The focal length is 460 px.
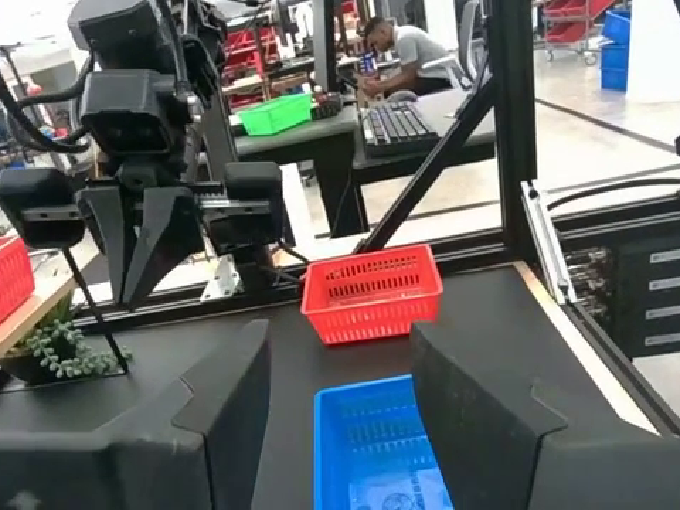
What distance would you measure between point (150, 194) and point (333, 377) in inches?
11.43

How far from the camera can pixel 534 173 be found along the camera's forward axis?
1.893 ft

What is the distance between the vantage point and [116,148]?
27.9 cm

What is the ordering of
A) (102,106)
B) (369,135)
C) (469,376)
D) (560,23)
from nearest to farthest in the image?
1. (469,376)
2. (102,106)
3. (369,135)
4. (560,23)

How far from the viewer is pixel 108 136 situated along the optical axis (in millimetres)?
270

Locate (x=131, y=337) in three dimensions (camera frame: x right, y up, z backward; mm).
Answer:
(-307, -122, -648)

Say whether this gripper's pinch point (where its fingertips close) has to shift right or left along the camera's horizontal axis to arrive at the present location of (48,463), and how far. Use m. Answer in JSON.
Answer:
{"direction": "left", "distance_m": 0.023}

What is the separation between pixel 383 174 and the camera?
1.00 meters

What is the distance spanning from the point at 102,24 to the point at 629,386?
48.9 cm

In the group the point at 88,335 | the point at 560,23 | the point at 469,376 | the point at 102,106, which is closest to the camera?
the point at 469,376

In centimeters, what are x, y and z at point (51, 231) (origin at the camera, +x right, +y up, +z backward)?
(-19.6, 1.6, -29.6)

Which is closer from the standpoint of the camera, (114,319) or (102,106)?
(102,106)

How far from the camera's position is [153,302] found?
2.342 feet

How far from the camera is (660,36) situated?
3483 mm

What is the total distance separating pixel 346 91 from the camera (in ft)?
3.75

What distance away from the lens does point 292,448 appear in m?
0.41

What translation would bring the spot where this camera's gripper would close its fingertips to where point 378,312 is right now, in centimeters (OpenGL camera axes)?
(4.1, -4.3, -40.3)

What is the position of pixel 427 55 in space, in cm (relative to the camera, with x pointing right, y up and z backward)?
(65.1, 150.6, -354.6)

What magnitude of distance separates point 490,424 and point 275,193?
0.25 meters

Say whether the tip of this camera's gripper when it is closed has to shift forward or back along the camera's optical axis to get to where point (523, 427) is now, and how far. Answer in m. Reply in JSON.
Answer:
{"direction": "back", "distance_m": 0.047}

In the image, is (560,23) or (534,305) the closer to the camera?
(534,305)

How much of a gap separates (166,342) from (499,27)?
0.56 metres

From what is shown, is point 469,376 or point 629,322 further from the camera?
point 629,322

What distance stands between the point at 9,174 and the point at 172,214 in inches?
4.35

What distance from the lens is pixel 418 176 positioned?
0.58 m

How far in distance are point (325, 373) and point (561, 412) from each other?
45.0cm

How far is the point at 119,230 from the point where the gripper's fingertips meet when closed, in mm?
222
